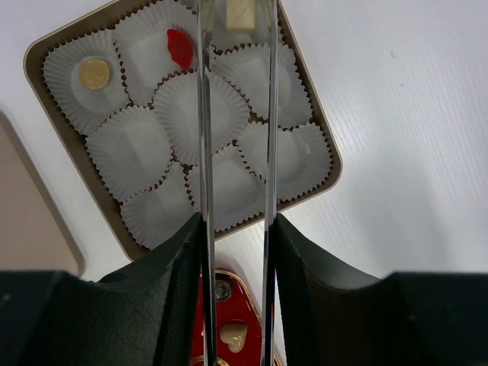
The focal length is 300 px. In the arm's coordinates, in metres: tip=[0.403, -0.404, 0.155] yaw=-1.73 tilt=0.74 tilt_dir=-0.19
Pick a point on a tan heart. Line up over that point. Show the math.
Tan heart: at (232, 335)
Spot straight below the gripper: (236, 187)
Offset right in the picture: about -0.004 m
Offset up in the picture: about -0.150 m
Picture right, in the arm's axes = (cos(yaw), sin(yaw)) = (cos(-1.73), sin(-1.73)) = (-0.159, -0.987)
Picture up, in the arm's axes = (-sin(yaw), cos(yaw)) = (0.987, -0.159)
Move = offset right * picture right + offset up * picture up = -0.004 * (-0.159, -0.987) + (-0.150) * (0.987, -0.159) = (-0.147, 0.028) m
Goal = tip + move = (0.403, -0.404) + (-0.147, 0.028) = (0.256, -0.376) m
Length of the move = sqrt((-0.147)^2 + 0.028^2) = 0.150 m
Already lined up (within 0.02 m)? 0.150 >= 0.02, so no
